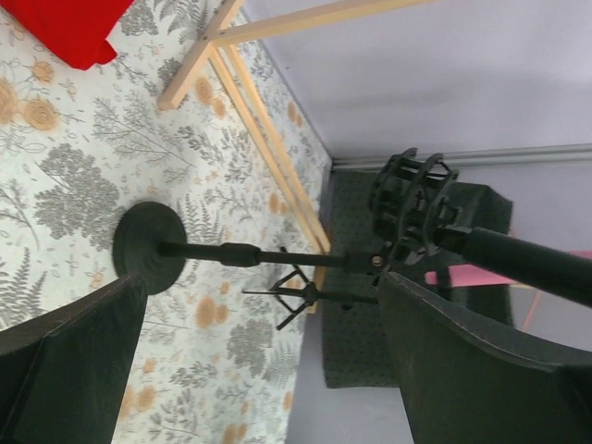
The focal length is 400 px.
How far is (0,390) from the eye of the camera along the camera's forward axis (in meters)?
0.063

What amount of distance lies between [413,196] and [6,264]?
0.342 meters

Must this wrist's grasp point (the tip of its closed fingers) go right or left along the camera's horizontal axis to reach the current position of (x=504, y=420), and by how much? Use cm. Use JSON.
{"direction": "right", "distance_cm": 5.0}

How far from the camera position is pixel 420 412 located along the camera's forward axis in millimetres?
112

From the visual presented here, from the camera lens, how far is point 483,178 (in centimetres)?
95.1

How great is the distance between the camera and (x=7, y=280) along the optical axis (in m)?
0.315

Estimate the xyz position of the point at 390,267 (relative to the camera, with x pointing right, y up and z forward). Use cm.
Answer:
(8.2, -4.0, 35.4)

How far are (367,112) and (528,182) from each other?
0.391 meters

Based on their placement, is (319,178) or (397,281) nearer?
(397,281)

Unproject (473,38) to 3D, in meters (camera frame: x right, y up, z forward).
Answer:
(0.285, 0.297, 0.661)

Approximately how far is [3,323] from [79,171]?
0.497 feet

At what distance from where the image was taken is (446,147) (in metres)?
0.958

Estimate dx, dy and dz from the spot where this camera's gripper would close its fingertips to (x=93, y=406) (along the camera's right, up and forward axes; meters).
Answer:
(-0.040, -0.027, -0.050)

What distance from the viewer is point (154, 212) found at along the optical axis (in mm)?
449

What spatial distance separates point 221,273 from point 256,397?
0.260 metres

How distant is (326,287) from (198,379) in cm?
42.5

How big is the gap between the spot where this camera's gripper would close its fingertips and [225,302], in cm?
48.2

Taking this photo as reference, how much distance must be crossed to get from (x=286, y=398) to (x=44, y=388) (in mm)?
807

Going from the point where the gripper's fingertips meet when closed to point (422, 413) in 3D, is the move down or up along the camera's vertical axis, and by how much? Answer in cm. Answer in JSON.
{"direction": "down", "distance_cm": 3.3}

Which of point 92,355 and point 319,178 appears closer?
point 92,355

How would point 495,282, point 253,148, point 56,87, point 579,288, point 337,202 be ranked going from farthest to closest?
1. point 337,202
2. point 253,148
3. point 495,282
4. point 56,87
5. point 579,288

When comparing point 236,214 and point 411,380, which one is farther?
point 236,214

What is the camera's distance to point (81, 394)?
0.302 ft

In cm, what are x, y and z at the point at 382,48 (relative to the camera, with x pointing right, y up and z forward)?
(15.0, 30.3, 70.7)

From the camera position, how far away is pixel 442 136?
919mm

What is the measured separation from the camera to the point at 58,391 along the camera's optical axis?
0.267 feet

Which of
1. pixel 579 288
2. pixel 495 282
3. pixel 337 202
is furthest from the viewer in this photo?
pixel 337 202
